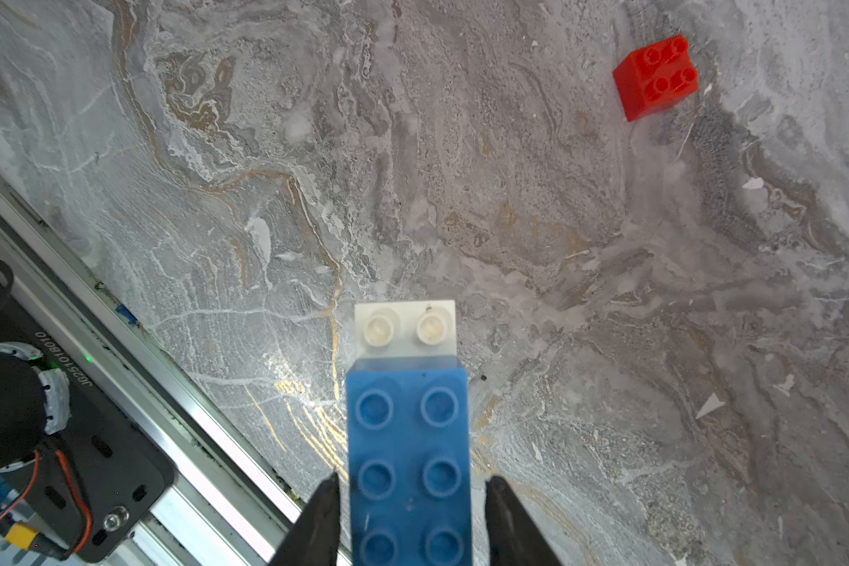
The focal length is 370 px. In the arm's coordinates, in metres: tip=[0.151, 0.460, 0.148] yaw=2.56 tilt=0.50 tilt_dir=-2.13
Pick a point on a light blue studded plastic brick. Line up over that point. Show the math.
Light blue studded plastic brick: at (405, 395)
Where the gripper would land: (418, 500)
Gap right in the image ~ -0.003 m
Gap up in the image ~ 0.027 m
Image right, in the arm's axes = (cos(yaw), sin(yaw)) = (cos(2.56), sin(2.56)) = (-0.836, 0.549)
Image up, in the arm's axes = (-sin(yaw), cos(yaw)) = (-0.549, -0.836)
Move = gap right * image right + gap up * image up = -0.003 * (-0.836, 0.549) + 0.027 * (-0.549, -0.836) = (-0.012, -0.024) m
Target = tip + move = (0.151, 0.460) + (-0.012, -0.024) = (0.139, 0.436) m
Distance to move = sqrt((-0.012)**2 + (-0.024)**2) = 0.027 m
Already lined up (within 0.02 m)? 0.027 >= 0.02, so no
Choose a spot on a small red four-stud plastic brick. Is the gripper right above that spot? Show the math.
Small red four-stud plastic brick: at (655, 75)
Where the gripper would land: (418, 500)
Gap right in the image ~ 0.136 m
Gap up in the image ~ 0.174 m
Image right, in the arm's axes = (cos(yaw), sin(yaw)) = (cos(2.56), sin(2.56)) = (-0.836, 0.549)
Image up, in the arm's axes = (-sin(yaw), cos(yaw)) = (-0.549, -0.836)
Move = gap right * image right + gap up * image up = 0.136 * (-0.836, 0.549) + 0.174 * (-0.549, -0.836) = (-0.209, -0.071) m
Target = tip + move = (0.151, 0.460) + (-0.209, -0.071) = (-0.058, 0.389) m
Distance to move = sqrt((-0.209)**2 + (-0.071)**2) = 0.221 m
Lined up (within 0.02 m)? 0.221 >= 0.02, so no
